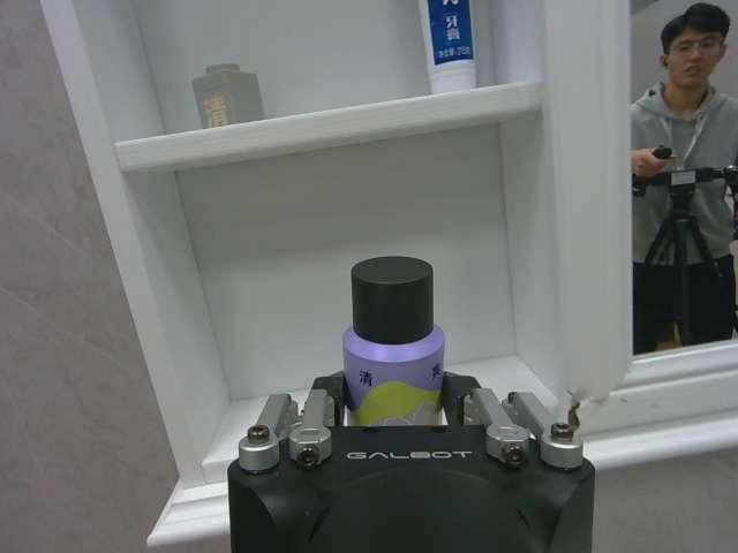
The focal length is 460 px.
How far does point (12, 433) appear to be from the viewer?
407 millimetres

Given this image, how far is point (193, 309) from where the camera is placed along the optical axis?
357mm

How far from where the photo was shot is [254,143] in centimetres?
27.0

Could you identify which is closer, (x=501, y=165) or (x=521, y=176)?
(x=521, y=176)

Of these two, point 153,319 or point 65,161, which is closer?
point 153,319

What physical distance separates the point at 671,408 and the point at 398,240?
0.23m

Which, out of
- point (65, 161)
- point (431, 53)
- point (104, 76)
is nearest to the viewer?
point (104, 76)

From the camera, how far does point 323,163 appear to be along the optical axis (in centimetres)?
36.3

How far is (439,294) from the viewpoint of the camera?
394mm

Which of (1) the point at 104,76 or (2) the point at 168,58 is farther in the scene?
(2) the point at 168,58

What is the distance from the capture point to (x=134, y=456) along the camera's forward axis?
1.368 ft

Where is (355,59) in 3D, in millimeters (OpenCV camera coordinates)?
(-13, -165, 332)

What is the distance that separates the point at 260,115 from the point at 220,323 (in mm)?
178

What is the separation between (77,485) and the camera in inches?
16.61

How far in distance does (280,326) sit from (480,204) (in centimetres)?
19.9

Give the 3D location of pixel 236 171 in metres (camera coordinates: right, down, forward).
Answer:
(-0.108, -0.089, 0.360)

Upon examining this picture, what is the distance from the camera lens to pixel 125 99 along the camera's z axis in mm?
290

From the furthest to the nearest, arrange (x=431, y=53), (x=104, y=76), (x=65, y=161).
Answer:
(x=65, y=161)
(x=431, y=53)
(x=104, y=76)

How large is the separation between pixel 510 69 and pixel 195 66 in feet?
0.73

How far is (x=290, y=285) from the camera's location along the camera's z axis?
0.39m

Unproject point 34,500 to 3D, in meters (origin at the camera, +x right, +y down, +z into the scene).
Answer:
(-0.320, 0.206, 0.423)

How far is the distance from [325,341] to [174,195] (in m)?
0.17

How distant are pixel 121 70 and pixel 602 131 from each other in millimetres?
302
